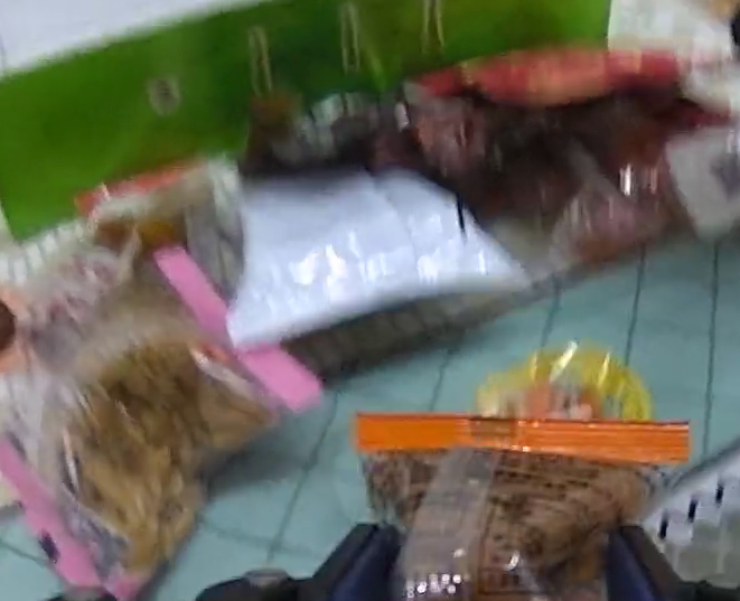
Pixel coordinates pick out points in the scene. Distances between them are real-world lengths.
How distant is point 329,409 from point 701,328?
0.379ft

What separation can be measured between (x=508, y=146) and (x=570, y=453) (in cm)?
15.6

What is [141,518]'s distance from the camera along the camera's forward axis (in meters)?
0.187

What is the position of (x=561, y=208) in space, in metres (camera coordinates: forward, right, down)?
(0.260, 0.060, -0.030)

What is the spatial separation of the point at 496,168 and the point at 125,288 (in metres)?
0.123

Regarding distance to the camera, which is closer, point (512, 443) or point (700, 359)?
point (512, 443)

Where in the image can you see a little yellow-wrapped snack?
(567, 384)

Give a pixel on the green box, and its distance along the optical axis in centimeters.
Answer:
[291, 41], 30.2 centimeters

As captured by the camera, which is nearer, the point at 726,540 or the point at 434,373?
the point at 726,540

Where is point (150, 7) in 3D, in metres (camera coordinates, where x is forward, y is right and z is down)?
(0.464, -0.135, -0.173)

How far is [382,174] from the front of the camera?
25.7 centimetres

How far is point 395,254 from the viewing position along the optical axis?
0.711 ft

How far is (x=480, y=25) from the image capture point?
331 mm

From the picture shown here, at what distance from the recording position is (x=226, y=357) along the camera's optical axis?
201 mm

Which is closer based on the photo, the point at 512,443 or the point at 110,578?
the point at 512,443

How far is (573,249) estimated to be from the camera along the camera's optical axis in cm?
26.0

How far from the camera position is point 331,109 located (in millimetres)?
273

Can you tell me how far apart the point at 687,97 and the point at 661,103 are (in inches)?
0.44

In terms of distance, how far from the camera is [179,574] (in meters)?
0.196
